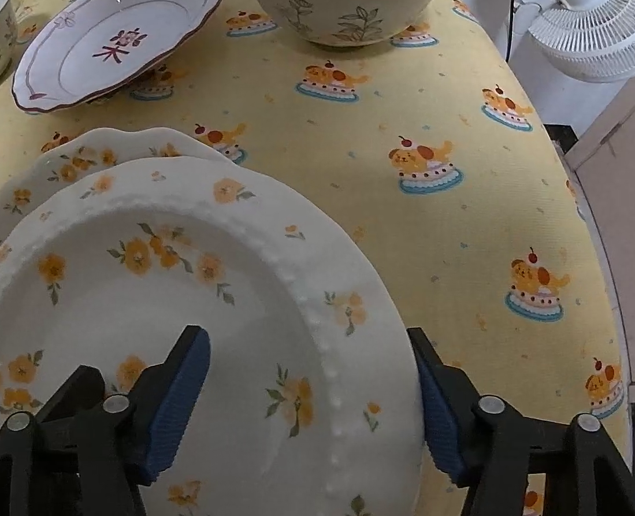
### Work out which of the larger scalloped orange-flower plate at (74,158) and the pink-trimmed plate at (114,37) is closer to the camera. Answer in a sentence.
I'd say the larger scalloped orange-flower plate.

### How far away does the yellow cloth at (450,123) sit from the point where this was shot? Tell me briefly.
Approximately 187 mm.

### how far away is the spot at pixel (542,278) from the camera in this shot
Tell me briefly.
Depth: 159 mm.

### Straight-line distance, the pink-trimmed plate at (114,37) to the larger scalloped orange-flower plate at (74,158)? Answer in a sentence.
It's about 147 mm.

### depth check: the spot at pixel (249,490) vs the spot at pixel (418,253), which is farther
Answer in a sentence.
That's the spot at pixel (418,253).

